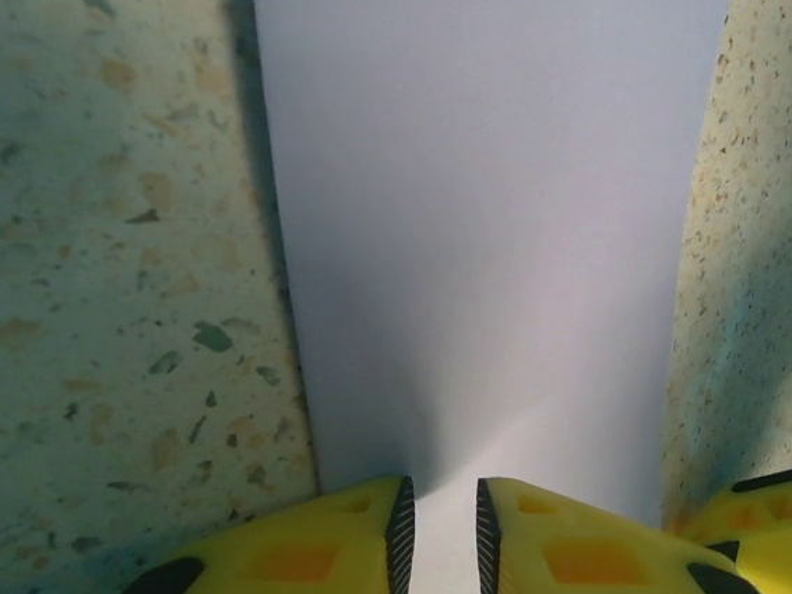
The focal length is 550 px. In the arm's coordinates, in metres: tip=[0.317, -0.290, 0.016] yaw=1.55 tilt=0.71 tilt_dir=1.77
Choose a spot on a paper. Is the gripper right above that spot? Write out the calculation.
Paper: at (486, 129)
Where the gripper would land: (425, 489)
Gap right in the image ~ 0.013 m
Gap up in the image ~ 0.060 m
Image right, in the arm's axes = (cos(yaw), sin(yaw)) = (cos(1.55), sin(1.55)) = (0.021, 1.000)
Image up, in the arm's axes = (-sin(yaw), cos(yaw)) = (-1.000, 0.021)
Move = gap right * image right + gap up * image up = 0.013 * (0.021, 1.000) + 0.060 * (-1.000, 0.021) = (-0.060, 0.014) m
New position = tip + move = (0.317, -0.290) + (-0.060, 0.014) = (0.257, -0.276) m
Length of the move = sqrt((-0.060)**2 + 0.014**2) = 0.062 m
Lined up (within 0.02 m)? 0.062 >= 0.02, so no
